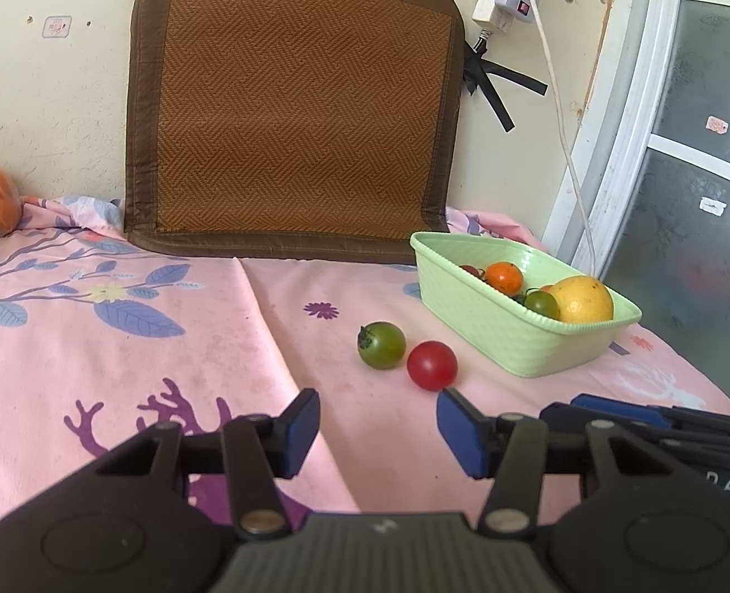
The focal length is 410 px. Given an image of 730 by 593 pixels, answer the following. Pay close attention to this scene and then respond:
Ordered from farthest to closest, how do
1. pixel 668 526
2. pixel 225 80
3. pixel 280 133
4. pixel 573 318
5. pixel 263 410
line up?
1. pixel 280 133
2. pixel 225 80
3. pixel 573 318
4. pixel 263 410
5. pixel 668 526

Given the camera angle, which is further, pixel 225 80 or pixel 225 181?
pixel 225 181

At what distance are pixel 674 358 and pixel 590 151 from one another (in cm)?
37.4

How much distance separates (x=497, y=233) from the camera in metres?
0.59

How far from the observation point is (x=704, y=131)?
15.81 inches

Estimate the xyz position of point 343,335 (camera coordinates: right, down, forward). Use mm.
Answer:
(-14, 26, 278)

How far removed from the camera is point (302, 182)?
45.7cm

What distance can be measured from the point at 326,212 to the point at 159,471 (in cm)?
42.3

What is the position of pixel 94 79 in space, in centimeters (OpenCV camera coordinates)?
(-28.5, -22.6, 31.9)

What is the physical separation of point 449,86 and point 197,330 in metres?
0.41

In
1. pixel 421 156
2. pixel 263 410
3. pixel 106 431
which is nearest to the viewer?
pixel 106 431

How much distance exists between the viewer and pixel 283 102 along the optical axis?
15.86 inches

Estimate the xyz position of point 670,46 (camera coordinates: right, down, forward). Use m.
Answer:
(0.462, -0.390, 0.417)

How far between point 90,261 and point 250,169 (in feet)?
0.67

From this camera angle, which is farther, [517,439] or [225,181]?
[225,181]

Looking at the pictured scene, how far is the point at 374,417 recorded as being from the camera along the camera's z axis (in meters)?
0.21

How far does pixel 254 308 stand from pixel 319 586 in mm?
238

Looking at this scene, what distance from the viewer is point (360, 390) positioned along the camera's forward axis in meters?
0.23

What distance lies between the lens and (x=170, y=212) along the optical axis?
405 millimetres

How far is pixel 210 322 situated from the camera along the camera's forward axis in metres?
0.25

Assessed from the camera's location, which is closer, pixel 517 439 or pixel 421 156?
pixel 517 439

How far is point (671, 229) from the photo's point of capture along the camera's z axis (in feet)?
1.55

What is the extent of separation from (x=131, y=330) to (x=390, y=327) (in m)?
0.16
